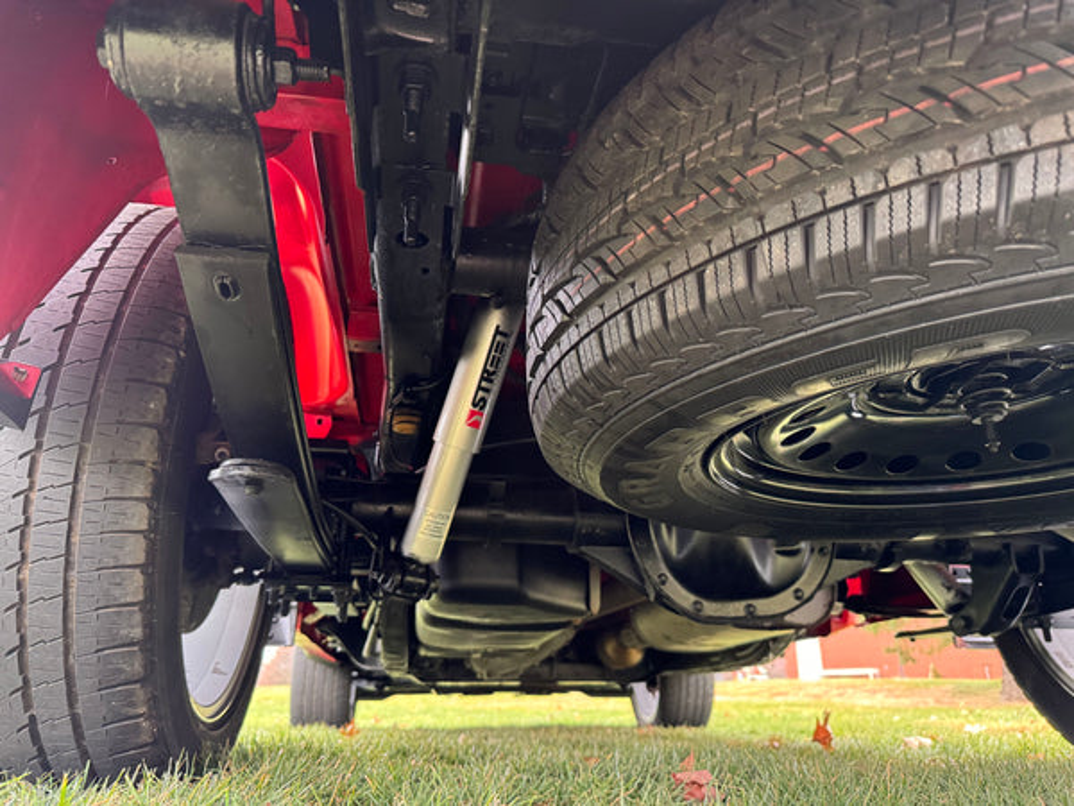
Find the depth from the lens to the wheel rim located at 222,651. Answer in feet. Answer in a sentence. The camera is 6.1 ft from the wheel rim located at 222,651.
